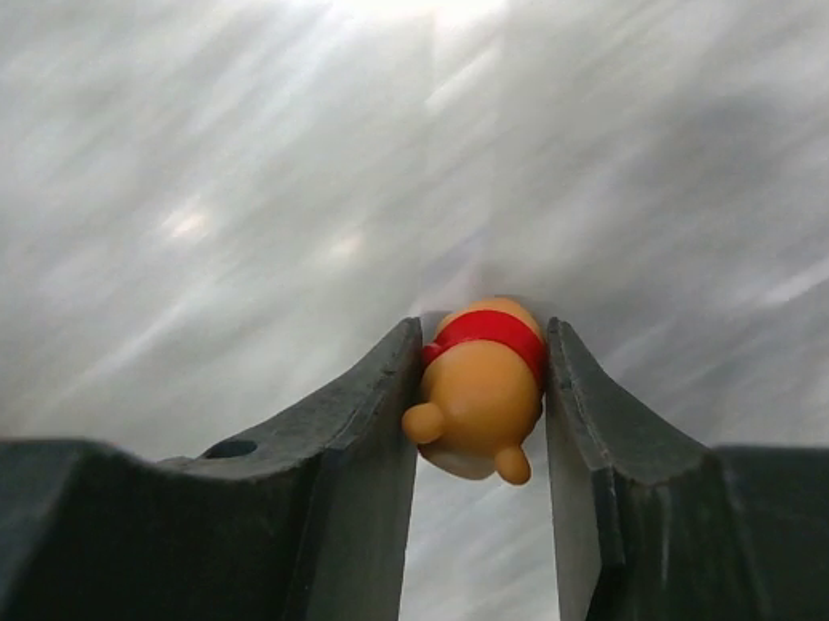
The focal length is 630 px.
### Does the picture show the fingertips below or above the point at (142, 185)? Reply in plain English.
In the picture, the fingertips are below the point at (142, 185).

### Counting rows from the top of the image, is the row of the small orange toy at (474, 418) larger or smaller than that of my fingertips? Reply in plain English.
The row number is larger for the small orange toy at (474, 418).

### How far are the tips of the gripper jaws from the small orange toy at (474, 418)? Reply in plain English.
I estimate 4.2 centimetres.

